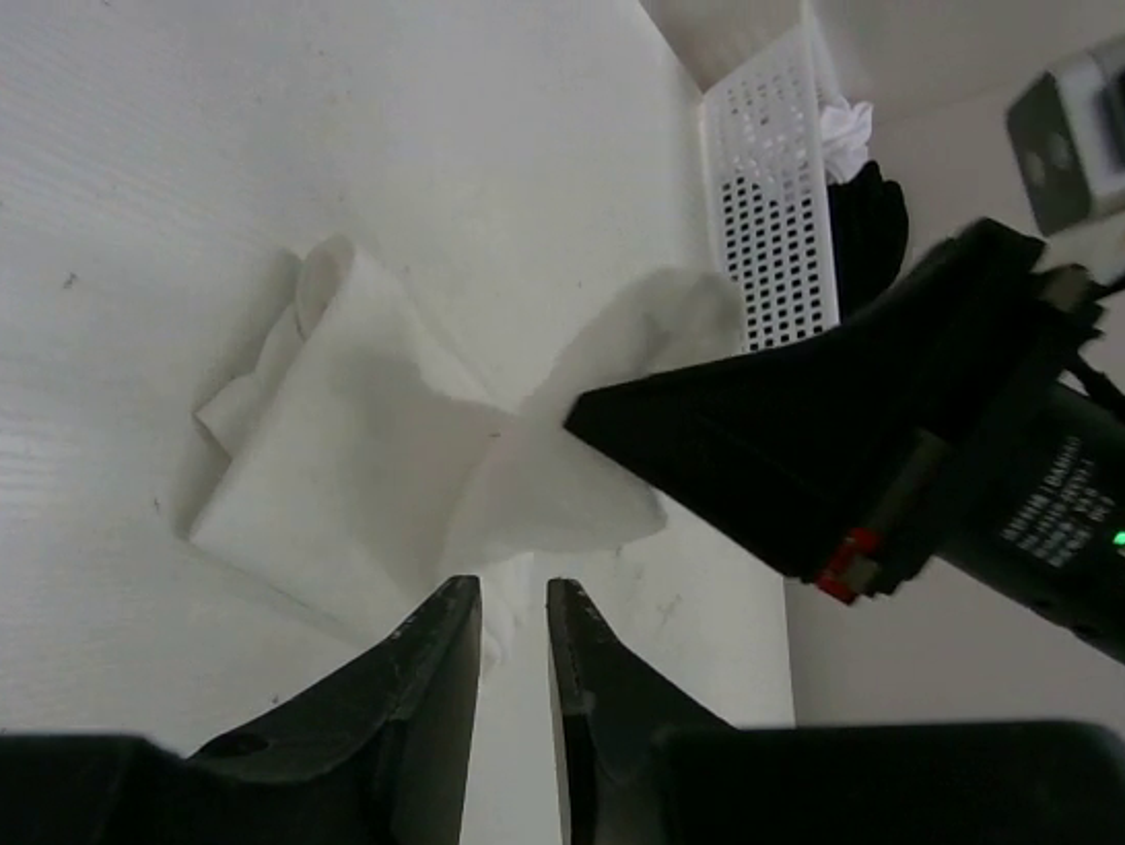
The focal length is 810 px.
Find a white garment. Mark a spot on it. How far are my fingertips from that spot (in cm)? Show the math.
Where the fingertips would meet: pixel (509, 595), depth ≈ 14.9 cm
White garment: pixel (845, 122), depth ≈ 77.3 cm
Forward = object depth - fingertip depth = 77.3 - 14.9 = 62.4 cm
Right of the fingertips ≈ 30.7 cm
Down from the fingertips ≈ -38.9 cm
Total distance = √(forward² + right² + down²) = √(62.4² + 30.7² + (-38.9)²) = 79.7 cm
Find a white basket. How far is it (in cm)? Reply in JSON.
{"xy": [767, 196], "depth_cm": 66.3}
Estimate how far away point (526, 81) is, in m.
0.44
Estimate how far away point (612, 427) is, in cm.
23.1
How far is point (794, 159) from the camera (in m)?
0.65
